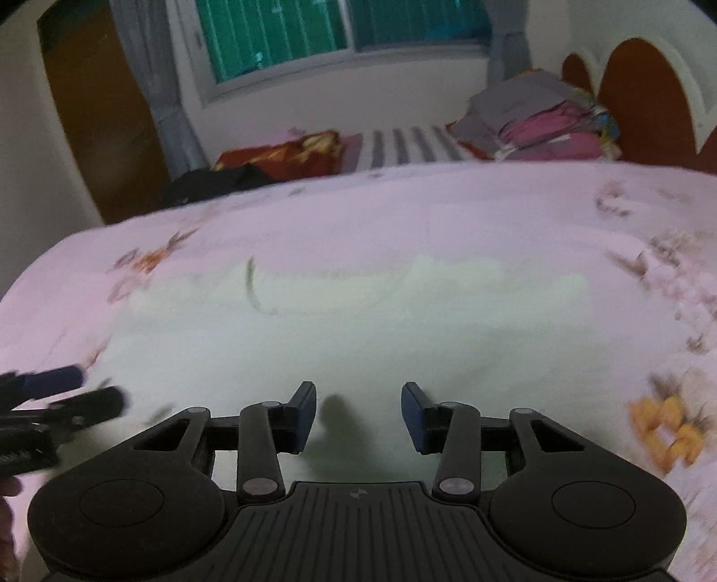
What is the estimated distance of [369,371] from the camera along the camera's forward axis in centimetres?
18.2

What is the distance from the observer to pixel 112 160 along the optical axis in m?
1.573

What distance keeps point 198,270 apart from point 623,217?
17.09 inches

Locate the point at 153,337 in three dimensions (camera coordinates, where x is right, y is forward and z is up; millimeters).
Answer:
(-166, 234, -22)

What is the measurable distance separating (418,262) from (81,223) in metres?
2.655

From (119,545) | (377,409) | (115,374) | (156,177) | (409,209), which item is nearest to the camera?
(119,545)

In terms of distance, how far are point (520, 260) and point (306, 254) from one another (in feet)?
0.575

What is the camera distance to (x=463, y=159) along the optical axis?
108.2cm

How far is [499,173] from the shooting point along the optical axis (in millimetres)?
344

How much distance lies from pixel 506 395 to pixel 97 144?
8.232ft

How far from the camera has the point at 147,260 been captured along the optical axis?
334mm

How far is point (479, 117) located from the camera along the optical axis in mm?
1201

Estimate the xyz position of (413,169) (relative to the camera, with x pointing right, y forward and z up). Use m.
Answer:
(0.068, 0.384, 0.175)

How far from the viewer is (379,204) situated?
0.325 meters

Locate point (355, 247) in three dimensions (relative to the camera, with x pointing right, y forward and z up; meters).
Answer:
(-0.002, 0.276, 0.052)

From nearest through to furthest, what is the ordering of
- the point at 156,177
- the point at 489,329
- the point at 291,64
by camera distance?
1. the point at 489,329
2. the point at 291,64
3. the point at 156,177

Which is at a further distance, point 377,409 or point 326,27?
point 326,27

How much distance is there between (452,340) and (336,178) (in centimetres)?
30.1

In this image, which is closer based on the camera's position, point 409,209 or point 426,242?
point 426,242

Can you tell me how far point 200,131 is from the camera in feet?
5.097

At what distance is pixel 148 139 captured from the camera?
150.9 centimetres

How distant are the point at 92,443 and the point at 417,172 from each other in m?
0.423

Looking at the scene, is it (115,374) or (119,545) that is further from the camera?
(115,374)
